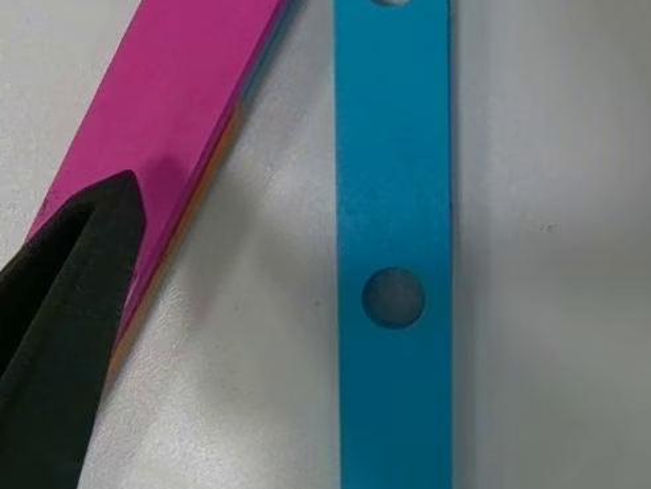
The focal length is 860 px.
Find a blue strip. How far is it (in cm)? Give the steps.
Location: (388, 39)
Opposite edges: (339, 292), (450, 291)
Size in pixels = √((450 − 339)² + (292 − 291)²) = 111 px
Real size ≈ 1.8 cm
Distance = focal length × real size / size in pixels = 860 × 1.8 / 111 = 13.9 cm
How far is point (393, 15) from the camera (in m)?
0.135
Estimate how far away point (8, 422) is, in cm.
8.4
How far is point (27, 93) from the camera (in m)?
0.146
